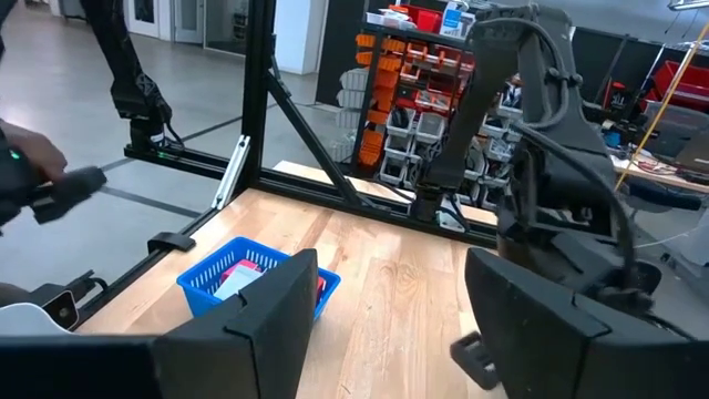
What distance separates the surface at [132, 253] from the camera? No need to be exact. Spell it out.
five feet
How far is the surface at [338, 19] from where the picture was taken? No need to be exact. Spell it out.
twelve feet
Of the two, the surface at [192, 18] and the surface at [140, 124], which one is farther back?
the surface at [192, 18]
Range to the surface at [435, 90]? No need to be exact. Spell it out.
seven feet
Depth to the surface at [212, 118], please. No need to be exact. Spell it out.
eleven feet
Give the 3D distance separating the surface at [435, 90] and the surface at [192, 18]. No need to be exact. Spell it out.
fifteen feet
